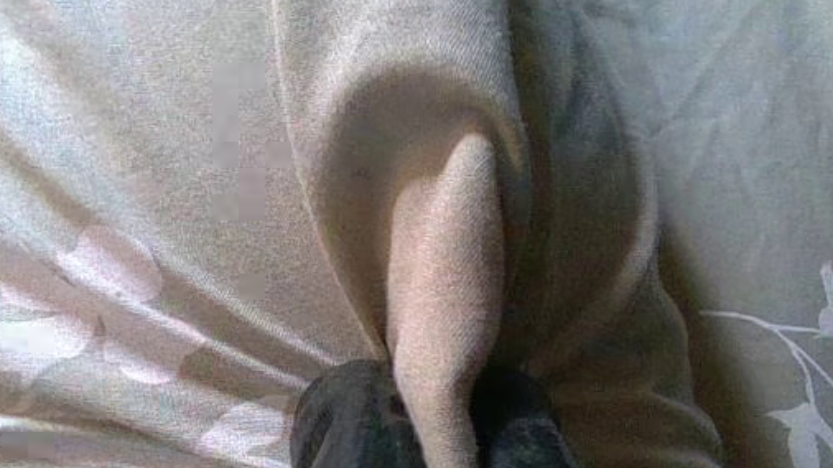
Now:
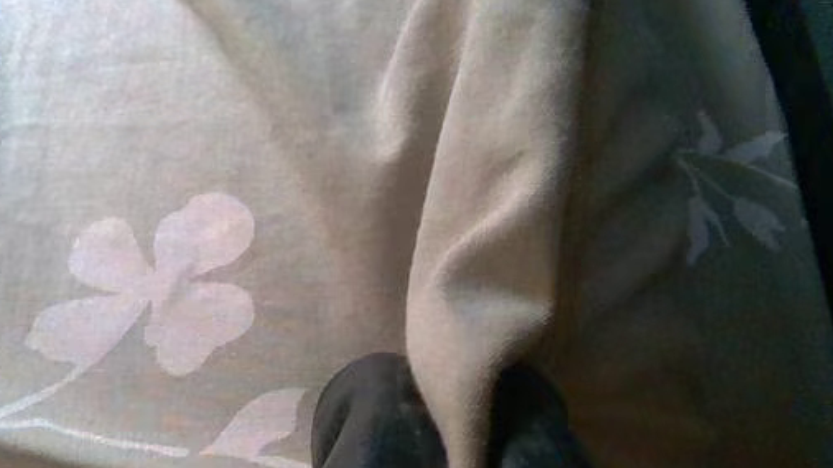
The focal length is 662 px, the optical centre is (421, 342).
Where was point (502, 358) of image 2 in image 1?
moved
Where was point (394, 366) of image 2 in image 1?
on the gripper
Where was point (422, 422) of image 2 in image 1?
on the gripper
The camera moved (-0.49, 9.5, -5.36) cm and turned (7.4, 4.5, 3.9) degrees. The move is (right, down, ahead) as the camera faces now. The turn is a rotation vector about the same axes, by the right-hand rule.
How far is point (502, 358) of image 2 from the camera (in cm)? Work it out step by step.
Same point in image 1: it moved, so can't triangulate
Depth ≈ 7.3 cm
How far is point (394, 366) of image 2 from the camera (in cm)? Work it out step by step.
Same point in image 1: it moves with the camera, so can't triangulate
Depth ≈ 7.9 cm
